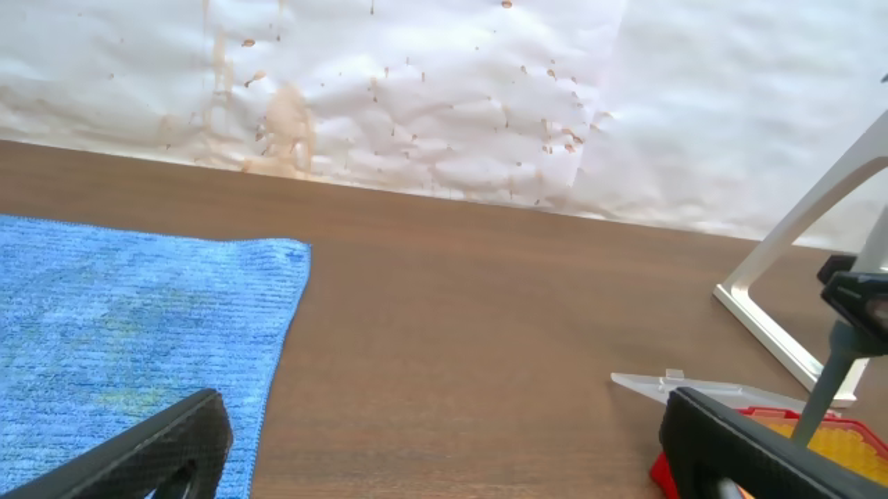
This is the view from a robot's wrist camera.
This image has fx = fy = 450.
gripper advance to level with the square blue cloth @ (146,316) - 192 mm
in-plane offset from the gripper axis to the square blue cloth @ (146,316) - 229 mm left; 119 mm down
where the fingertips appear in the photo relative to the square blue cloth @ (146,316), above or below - below
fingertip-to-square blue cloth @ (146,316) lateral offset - 229 mm left
